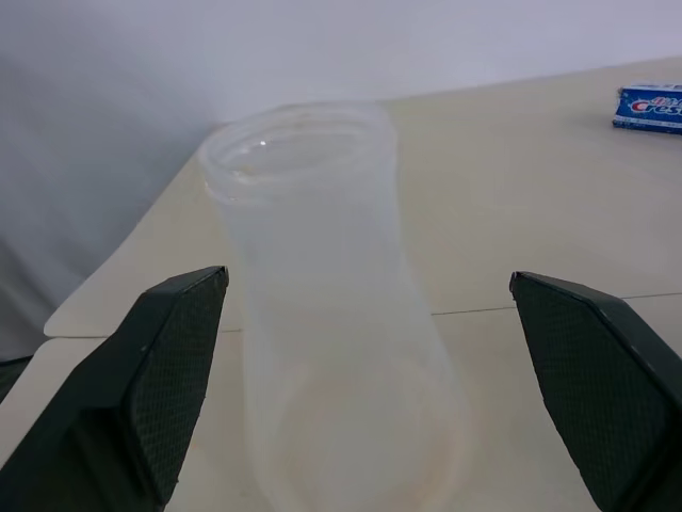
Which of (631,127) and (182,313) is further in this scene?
(631,127)

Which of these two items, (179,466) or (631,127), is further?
(631,127)

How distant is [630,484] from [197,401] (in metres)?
0.073

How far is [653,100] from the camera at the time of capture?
0.336 m

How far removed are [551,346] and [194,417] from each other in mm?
71

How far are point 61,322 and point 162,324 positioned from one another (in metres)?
0.221

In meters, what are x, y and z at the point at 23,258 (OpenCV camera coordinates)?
(-0.604, 0.002, 0.794)

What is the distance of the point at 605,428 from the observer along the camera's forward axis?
6.6cm

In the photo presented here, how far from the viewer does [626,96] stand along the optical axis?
34.8 centimetres

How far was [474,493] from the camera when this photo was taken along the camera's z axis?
125 mm

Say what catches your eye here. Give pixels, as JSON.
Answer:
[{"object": "bottle", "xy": [330, 320]}]

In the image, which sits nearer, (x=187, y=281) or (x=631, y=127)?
(x=187, y=281)

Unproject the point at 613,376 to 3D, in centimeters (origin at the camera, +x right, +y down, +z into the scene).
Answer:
(4.3, 1.9, 6.5)

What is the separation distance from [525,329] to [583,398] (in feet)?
0.084

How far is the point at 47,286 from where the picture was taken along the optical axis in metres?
0.824

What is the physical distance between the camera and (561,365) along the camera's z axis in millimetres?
80

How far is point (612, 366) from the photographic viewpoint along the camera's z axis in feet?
0.215

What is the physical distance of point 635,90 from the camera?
0.342 meters
